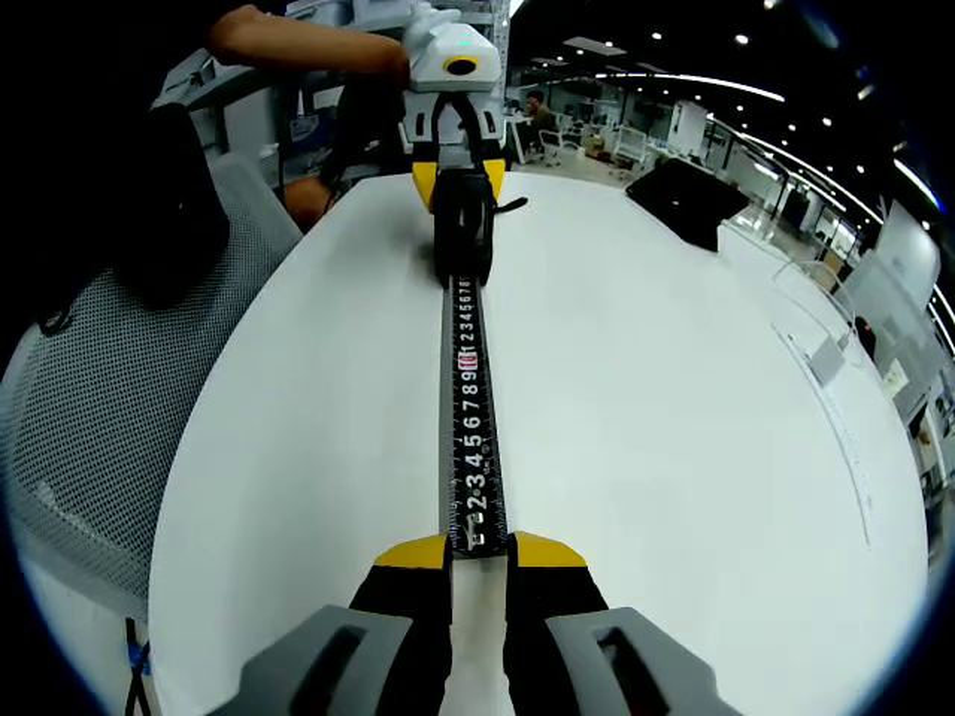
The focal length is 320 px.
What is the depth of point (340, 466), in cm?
14.5
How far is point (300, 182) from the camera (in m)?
0.77
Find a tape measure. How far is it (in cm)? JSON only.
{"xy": [475, 488], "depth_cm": 13.0}
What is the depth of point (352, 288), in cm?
24.1
